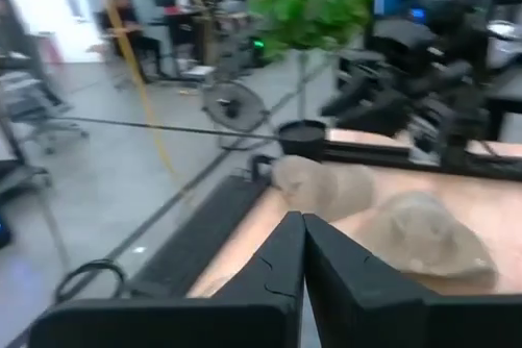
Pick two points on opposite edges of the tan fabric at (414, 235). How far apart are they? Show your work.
True span ~ 15.1 cm
Endpoints: (382, 205), (460, 277)
Span in pixels = sqrt((460 - 382)**2 + (277 - 205)**2) = 106 px
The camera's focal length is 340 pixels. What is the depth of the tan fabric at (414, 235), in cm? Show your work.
Depth = focal length * true span / span in pixels = 340 * 15.1 / 106 = 48.4 cm
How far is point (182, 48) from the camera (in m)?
5.06
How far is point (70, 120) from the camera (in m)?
4.05
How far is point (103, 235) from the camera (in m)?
2.09
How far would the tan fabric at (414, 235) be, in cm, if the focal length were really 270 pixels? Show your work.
Depth = focal length * true span / span in pixels = 270 * 15.1 / 106 = 38.5 cm
